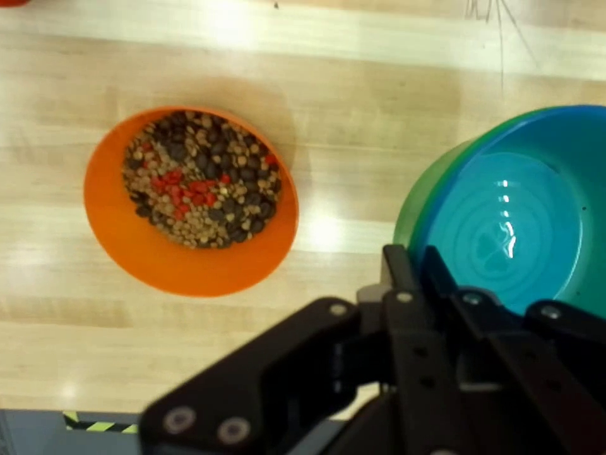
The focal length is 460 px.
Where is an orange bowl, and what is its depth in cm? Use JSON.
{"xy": [204, 272], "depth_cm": 30.2}
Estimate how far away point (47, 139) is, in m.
0.29
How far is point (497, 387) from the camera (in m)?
0.10
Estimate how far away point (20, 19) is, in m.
0.26
